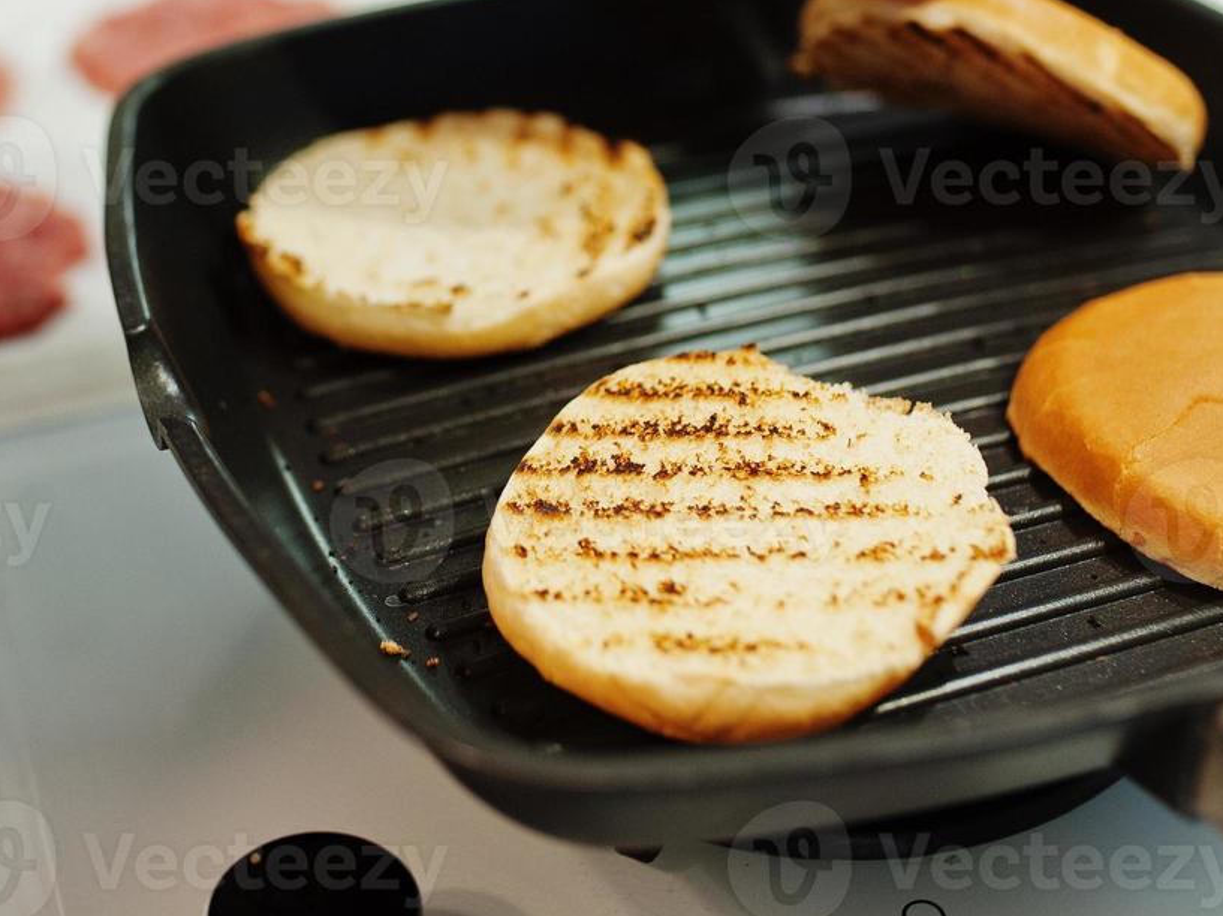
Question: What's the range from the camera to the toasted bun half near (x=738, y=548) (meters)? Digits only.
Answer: 0.466

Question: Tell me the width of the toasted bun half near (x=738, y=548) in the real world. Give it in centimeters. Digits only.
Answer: 10.2

